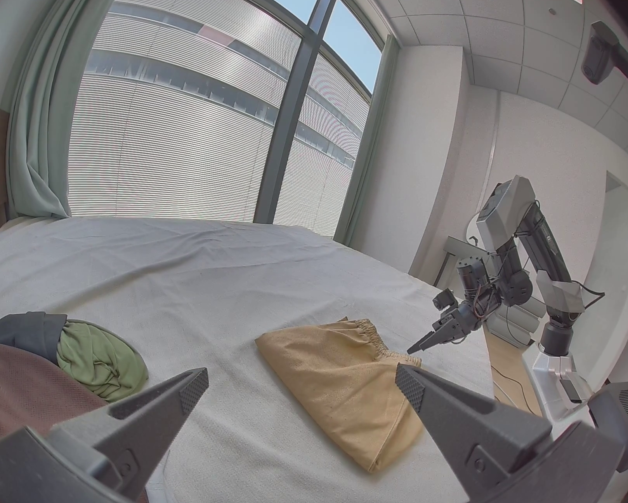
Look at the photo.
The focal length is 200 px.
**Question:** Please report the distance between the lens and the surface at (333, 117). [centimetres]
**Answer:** 172 cm

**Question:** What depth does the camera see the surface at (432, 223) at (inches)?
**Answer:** 81 in

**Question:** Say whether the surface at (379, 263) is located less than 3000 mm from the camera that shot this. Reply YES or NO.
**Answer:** YES

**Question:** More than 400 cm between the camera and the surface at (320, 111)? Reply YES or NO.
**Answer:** NO

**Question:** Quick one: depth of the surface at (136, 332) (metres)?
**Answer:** 0.24 m

